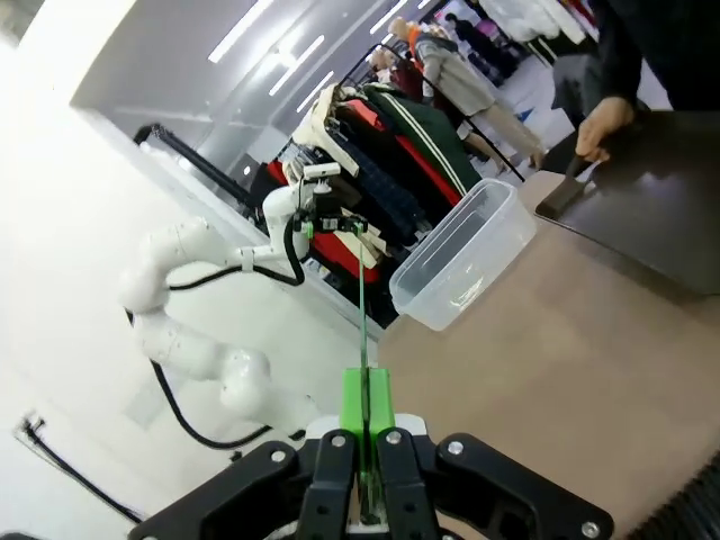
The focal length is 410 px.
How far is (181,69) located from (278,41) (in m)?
1.60

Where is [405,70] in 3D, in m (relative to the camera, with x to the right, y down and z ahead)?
(0.359, -1.670, 2.942)

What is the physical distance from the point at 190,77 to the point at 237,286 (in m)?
1.95

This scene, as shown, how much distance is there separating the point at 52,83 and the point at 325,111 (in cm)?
154.3

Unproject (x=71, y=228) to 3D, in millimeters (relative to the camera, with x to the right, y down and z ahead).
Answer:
(-1504, -263, 1729)

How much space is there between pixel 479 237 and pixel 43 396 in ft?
9.45

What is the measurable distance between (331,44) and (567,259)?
607.0 cm

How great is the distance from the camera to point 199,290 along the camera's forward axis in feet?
6.22

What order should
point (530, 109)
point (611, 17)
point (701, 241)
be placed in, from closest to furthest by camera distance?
point (701, 241) < point (611, 17) < point (530, 109)

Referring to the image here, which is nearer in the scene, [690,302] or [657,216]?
[690,302]

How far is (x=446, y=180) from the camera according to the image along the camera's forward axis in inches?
70.44

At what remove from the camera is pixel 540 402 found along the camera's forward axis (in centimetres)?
45.4

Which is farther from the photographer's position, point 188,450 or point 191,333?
point 188,450

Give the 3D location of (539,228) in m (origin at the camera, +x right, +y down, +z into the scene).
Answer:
(0.345, -0.098, 0.729)

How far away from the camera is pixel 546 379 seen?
0.47 meters

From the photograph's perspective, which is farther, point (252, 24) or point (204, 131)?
point (204, 131)

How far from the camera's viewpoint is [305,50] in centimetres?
472.2

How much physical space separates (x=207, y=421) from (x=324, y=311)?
99.6cm

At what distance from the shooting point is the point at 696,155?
388 millimetres

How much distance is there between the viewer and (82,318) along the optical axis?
1.92m

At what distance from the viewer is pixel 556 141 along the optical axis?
2775 millimetres

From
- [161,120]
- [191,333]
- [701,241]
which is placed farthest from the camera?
[161,120]

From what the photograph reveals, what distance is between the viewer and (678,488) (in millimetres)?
229
